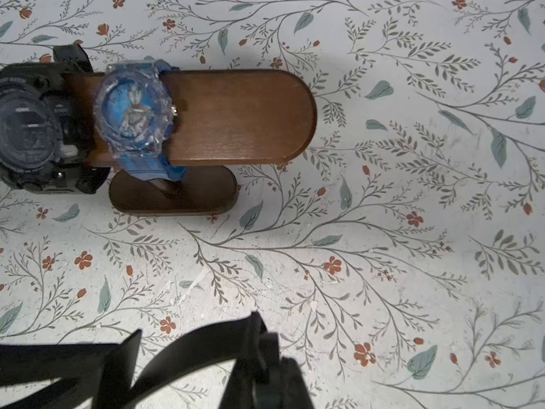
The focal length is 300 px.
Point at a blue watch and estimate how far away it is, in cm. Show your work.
Position in the image: (135, 111)
Edge pixels: (95, 125), (173, 119)
Size in the image = sqrt((173 - 95)^2 + (125 - 119)^2) = 78 px
Actual size ≈ 3.8 cm
Distance from the camera = focal length * actual size / size in the image = 300 * 3.8 / 78 = 14.6 cm
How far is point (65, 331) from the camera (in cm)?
28.3
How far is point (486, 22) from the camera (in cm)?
34.4
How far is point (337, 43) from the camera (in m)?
0.34
